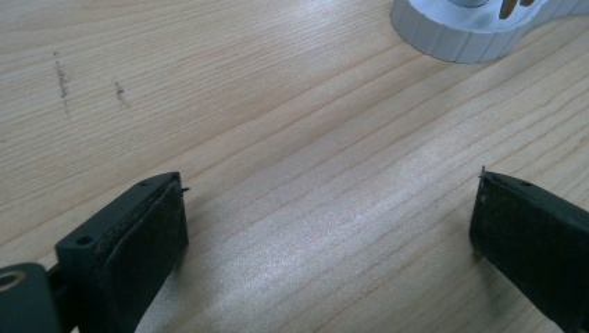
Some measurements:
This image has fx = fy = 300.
Q: What's the depth of point (289, 311) in this frame?
A: 3.4 inches.
Q: Depth-wise, point (514, 115) or point (170, 201): which comes first?
A: Point (170, 201).
Q: Is it point (489, 258) or point (510, 167) that's farther from the camera?
A: Point (510, 167).
